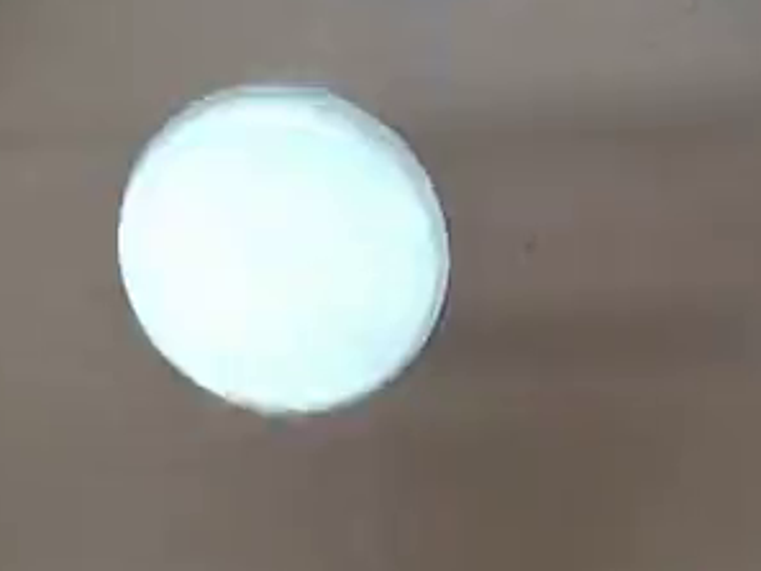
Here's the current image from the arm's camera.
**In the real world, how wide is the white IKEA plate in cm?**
Somewhere near 17.8 centimeters.

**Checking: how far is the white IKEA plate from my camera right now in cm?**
I'd say 52.2 centimeters.

